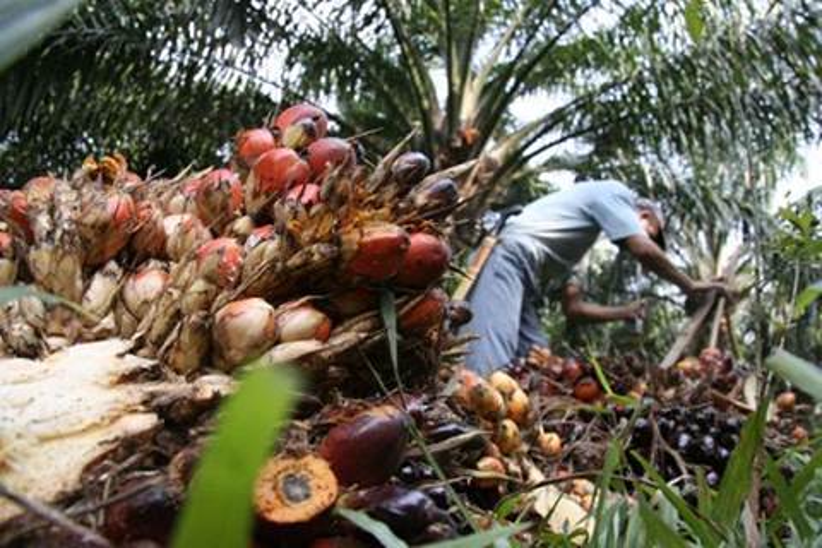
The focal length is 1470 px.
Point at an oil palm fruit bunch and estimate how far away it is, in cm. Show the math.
Position in the image: (689, 439)
Endpoints: (632, 437), (738, 442)
Span in pixels = sqrt((738 - 632)**2 + (442 - 437)**2) = 106 px
Actual span ~ 31.5 cm
Distance = focal length * actual span / span in pixels = 1470 * 31.5 / 106 = 436.8 cm
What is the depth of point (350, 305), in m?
3.305
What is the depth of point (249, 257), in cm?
329.2
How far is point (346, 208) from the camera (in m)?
3.300
